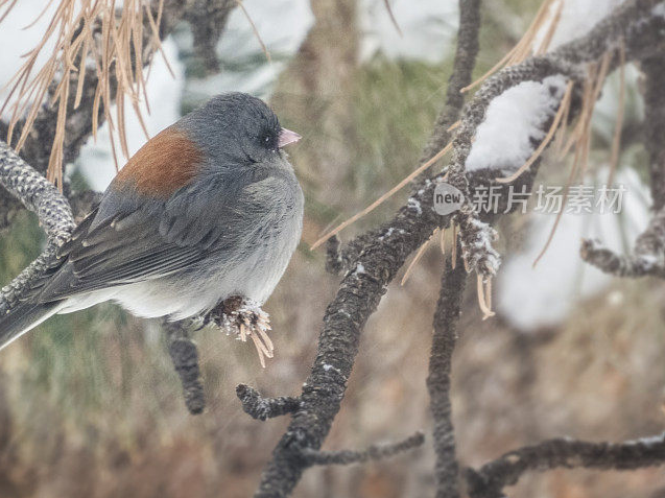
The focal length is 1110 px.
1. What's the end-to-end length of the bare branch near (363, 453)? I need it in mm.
43 mm
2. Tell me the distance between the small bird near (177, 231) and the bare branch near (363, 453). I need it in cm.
10.6 cm
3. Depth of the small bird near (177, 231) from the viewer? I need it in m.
0.405 m
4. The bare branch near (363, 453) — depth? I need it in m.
0.403 m
